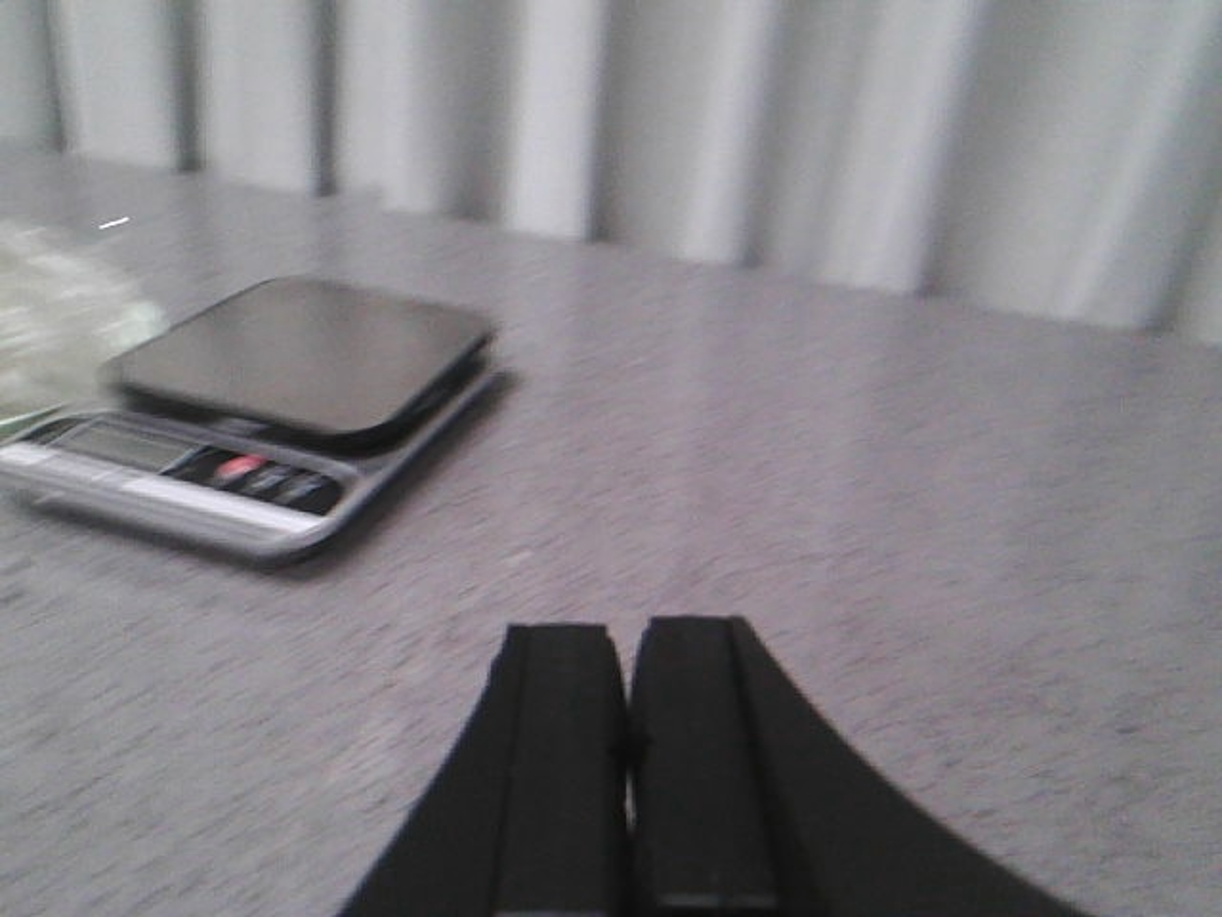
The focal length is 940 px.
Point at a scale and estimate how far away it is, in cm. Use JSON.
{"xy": [252, 425], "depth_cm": 38.9}
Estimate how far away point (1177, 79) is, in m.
0.59
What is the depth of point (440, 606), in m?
0.34
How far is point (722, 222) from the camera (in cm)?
71.5
